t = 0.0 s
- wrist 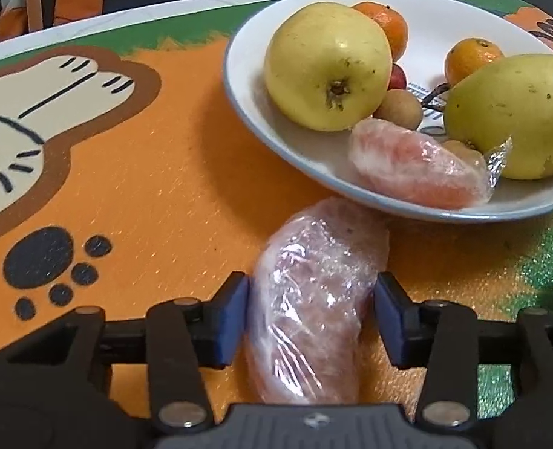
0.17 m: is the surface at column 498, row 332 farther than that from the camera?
no
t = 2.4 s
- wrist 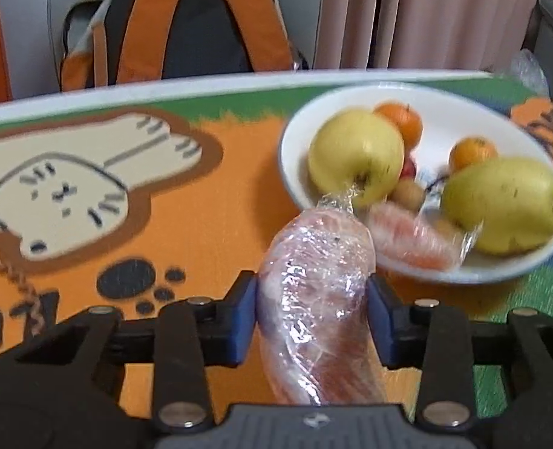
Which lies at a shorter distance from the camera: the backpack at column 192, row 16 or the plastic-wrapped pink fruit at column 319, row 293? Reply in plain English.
The plastic-wrapped pink fruit.
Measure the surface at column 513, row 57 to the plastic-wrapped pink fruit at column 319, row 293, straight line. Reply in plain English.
Around 2.142 m.
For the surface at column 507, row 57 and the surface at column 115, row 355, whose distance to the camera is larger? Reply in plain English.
The surface at column 507, row 57.
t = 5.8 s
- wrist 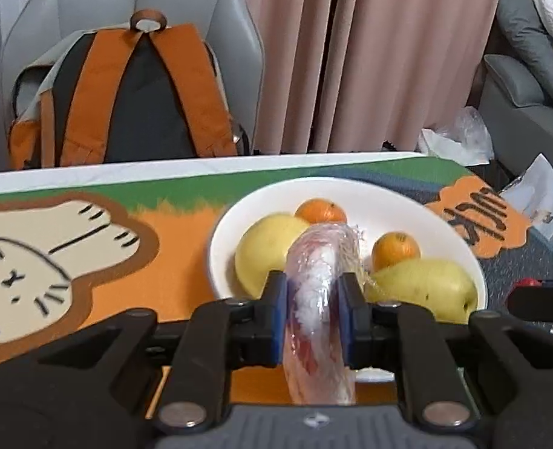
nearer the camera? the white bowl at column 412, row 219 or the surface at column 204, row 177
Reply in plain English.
The nearer one is the white bowl at column 412, row 219.
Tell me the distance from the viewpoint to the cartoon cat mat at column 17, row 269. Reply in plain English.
0.322 m or so.
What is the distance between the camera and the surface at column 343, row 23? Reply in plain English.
Close to 1.505 m.
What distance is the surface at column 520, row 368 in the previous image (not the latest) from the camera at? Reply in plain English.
About 0.074 m.
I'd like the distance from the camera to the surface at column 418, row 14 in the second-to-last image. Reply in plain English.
Maybe 1.528 m.
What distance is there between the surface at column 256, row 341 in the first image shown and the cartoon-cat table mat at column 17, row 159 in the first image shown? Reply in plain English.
roughly 0.178 m
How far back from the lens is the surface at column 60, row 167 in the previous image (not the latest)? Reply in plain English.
About 0.331 m from the camera.
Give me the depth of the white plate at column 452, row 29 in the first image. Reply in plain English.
Estimated at 0.268 m.
